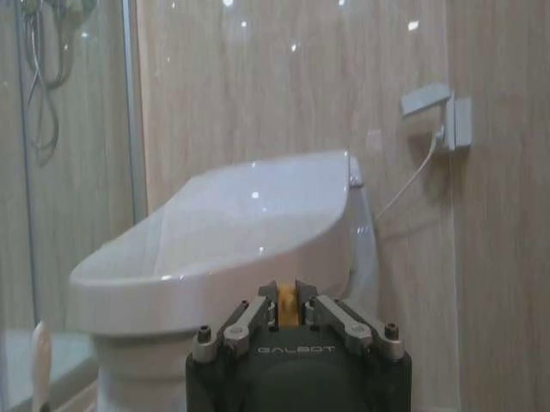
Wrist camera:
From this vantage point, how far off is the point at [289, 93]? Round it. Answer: About 85cm
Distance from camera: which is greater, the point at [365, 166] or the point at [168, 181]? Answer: The point at [168, 181]
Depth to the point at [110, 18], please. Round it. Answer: About 97cm
